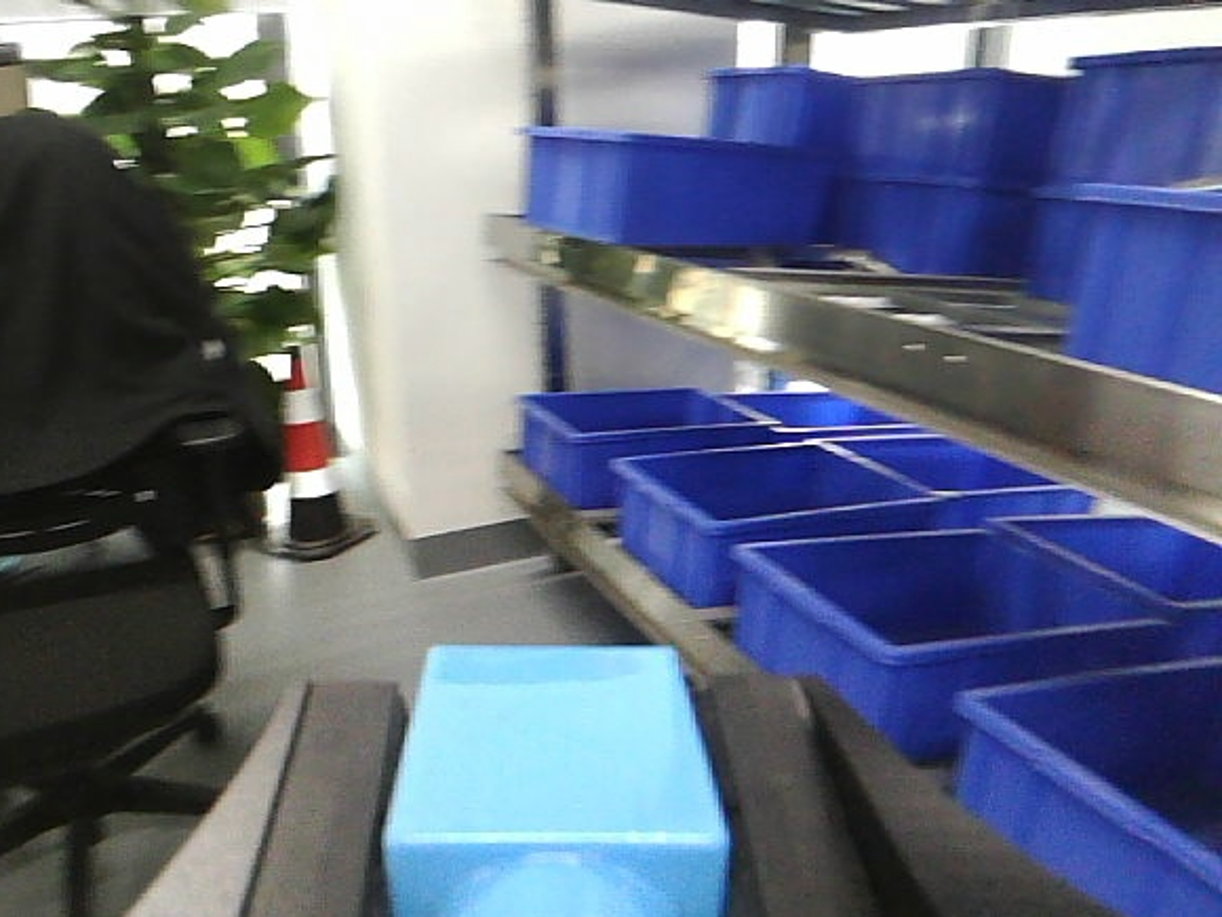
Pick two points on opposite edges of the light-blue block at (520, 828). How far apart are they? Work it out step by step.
True size ≈ 2.8 cm
Opposite edges: (386, 828), (730, 828)
Size in the image = 730 − 386 = 344 px
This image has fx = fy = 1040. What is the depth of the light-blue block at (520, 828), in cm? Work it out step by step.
Distance from the camera = focal length × true size ÷ size in the image = 1040 × 2.8 ÷ 344 = 8.5 cm
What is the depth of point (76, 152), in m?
1.60
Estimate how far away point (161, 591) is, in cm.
160.9
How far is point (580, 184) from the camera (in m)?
1.77
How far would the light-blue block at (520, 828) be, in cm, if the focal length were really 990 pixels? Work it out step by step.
Distance from the camera = focal length × true size ÷ size in the image = 990 × 2.8 ÷ 344 = 8.1 cm
